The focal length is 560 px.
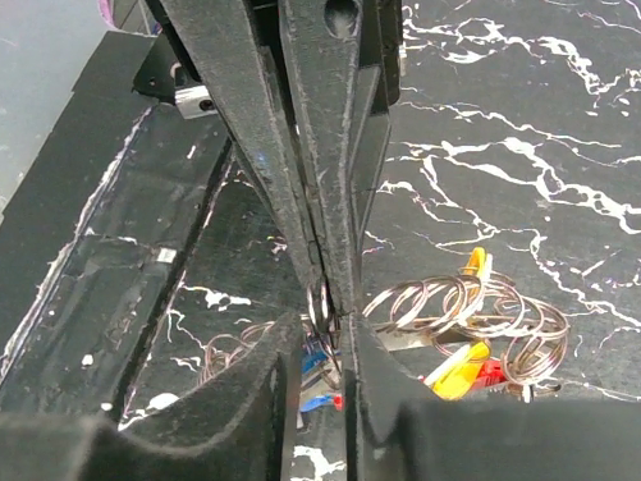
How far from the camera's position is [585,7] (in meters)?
0.436

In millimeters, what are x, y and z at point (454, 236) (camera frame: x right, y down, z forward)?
(83, -3, 340)

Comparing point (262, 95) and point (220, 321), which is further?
point (220, 321)

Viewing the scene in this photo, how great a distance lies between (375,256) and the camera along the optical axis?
335mm

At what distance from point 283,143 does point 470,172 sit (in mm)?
248

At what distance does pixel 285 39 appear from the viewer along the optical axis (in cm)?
13.2

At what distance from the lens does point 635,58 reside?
40.8cm

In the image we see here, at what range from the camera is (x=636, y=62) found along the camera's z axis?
406 millimetres

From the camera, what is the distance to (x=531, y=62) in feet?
1.341

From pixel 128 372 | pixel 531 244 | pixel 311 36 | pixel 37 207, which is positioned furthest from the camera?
pixel 37 207

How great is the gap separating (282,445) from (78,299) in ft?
0.877

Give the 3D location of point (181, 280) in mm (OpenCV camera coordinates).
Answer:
(-82, 24, 334)

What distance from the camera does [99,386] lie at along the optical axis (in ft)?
1.003

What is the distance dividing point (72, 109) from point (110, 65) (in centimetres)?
4.6

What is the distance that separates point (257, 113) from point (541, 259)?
247 mm

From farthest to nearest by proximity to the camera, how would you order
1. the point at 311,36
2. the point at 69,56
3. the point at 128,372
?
1. the point at 69,56
2. the point at 128,372
3. the point at 311,36

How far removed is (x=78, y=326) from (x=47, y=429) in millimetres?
317

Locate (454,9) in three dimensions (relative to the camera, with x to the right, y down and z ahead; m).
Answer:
(0.107, -0.182, 0.439)

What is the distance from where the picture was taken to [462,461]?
0.101 feet

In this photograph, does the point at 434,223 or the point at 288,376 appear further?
the point at 434,223

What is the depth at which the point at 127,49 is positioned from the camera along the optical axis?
427 mm

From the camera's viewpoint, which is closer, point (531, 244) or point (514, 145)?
point (531, 244)

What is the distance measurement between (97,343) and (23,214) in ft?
0.343
